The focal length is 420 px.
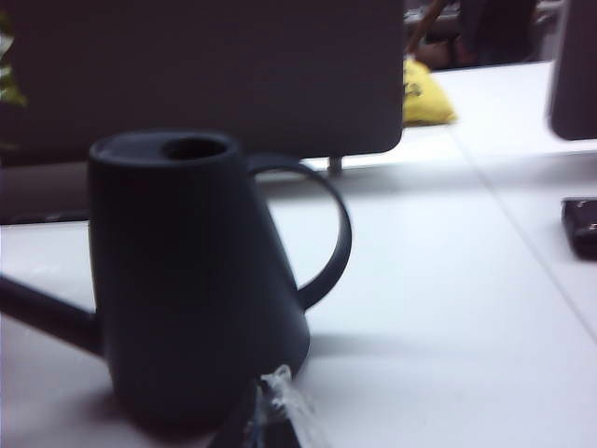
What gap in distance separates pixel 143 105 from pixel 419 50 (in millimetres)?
3078

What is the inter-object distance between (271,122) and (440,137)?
31.5 centimetres

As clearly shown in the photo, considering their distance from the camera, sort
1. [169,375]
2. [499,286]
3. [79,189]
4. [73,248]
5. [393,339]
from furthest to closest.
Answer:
[79,189], [73,248], [499,286], [393,339], [169,375]

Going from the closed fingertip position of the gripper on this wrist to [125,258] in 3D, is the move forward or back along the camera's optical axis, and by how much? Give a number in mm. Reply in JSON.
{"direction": "forward", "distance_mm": 143}

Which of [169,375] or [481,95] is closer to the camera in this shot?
[169,375]

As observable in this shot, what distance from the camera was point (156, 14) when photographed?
0.56m

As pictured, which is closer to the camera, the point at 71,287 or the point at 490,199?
the point at 71,287

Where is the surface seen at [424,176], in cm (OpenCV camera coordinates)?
(17.3, -6.5, 60.6)

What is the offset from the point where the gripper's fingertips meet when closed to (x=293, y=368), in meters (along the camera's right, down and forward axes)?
(0.001, 0.067, 0.210)

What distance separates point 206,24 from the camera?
56.6 centimetres

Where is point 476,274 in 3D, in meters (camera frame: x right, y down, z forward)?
(0.159, 0.048, 0.394)

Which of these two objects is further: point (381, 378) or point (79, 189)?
point (79, 189)

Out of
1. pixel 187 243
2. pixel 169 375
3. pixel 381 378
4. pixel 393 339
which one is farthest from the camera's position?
pixel 393 339

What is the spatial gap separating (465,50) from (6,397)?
3238 mm

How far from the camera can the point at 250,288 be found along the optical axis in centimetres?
26.1

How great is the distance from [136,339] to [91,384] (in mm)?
104

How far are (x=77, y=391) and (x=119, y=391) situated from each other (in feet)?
0.18

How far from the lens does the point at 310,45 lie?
56.8 cm

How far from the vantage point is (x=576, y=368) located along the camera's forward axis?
29.1cm

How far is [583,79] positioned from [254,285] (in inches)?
21.33

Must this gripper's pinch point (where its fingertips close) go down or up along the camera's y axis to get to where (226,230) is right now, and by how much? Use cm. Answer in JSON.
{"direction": "up", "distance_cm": 3.3}

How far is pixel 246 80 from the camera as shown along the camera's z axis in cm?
59.6

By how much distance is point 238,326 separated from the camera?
26.1 centimetres

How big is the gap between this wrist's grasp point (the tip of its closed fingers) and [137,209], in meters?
0.16

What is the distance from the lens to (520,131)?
73.6 cm

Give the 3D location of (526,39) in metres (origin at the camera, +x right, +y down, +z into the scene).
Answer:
(1.475, -1.212, 2.821)

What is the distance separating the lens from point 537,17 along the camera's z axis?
3.36m
